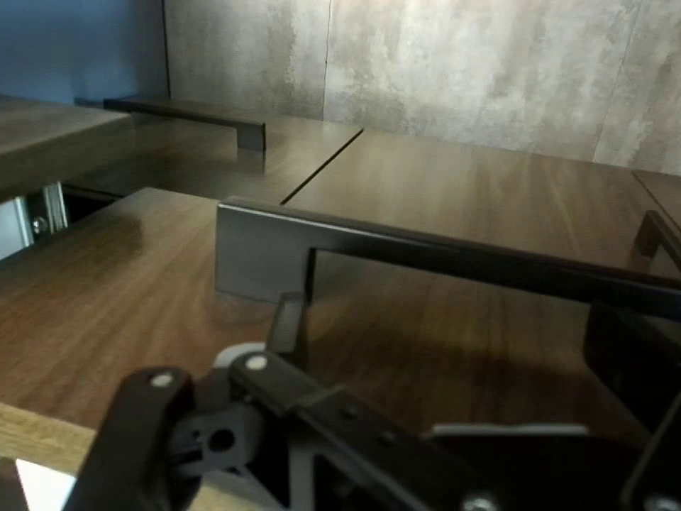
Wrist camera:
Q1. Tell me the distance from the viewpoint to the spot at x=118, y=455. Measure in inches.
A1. Roughly 3 inches from the viewpoint.

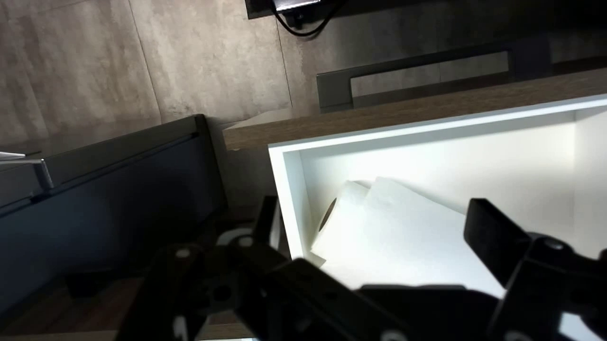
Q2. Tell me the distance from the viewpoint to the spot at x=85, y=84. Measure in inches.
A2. Roughly 47 inches from the viewpoint.

